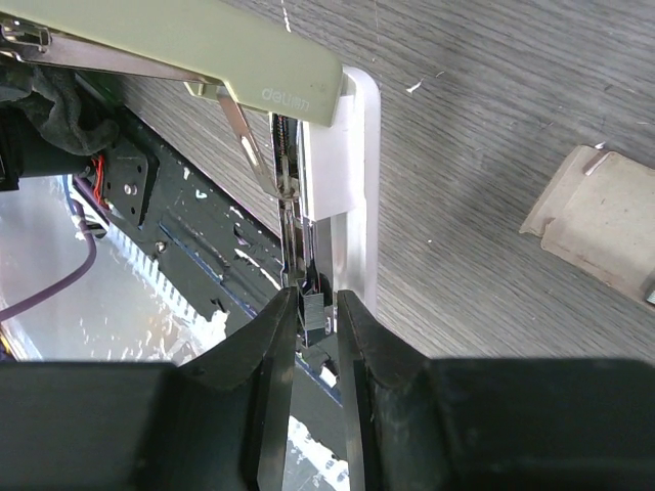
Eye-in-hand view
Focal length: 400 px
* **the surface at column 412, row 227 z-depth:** 19.9 centimeters
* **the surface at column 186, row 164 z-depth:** 29.6 centimeters
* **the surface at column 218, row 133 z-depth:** 26.8 centimeters
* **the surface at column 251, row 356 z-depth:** 8.4 centimeters
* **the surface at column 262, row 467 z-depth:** 7.4 centimeters
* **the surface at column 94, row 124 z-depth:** 31.7 centimeters
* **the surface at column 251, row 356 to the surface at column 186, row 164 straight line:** 24.4 centimeters
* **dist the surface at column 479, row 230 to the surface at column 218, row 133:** 17.9 centimeters
